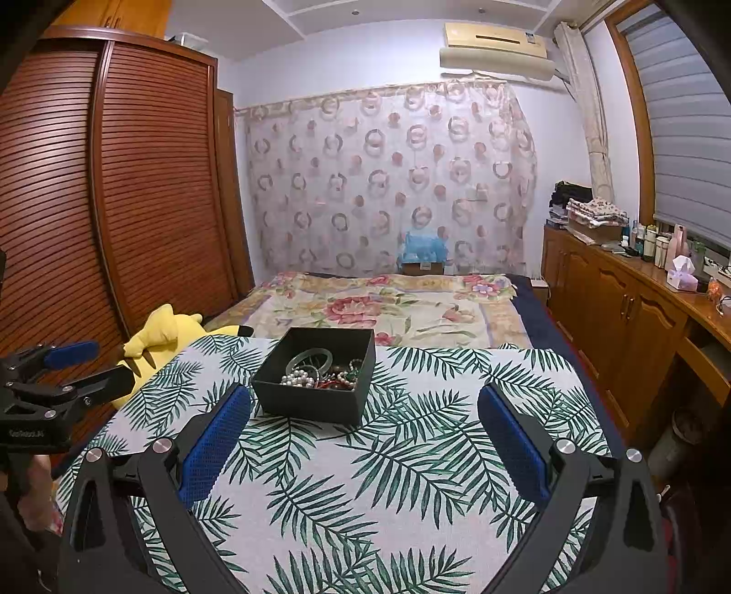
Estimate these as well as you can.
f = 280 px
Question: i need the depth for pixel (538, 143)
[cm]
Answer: Maybe 154.4 centimeters.

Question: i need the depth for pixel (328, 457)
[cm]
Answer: Maybe 26.7 centimeters.

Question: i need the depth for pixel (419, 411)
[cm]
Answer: Maybe 31.5 centimeters.

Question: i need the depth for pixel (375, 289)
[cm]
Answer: Maybe 141.5 centimeters.

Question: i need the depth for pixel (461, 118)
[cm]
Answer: Maybe 161.8 centimeters.

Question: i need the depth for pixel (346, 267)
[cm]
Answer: Maybe 227.7 centimeters.

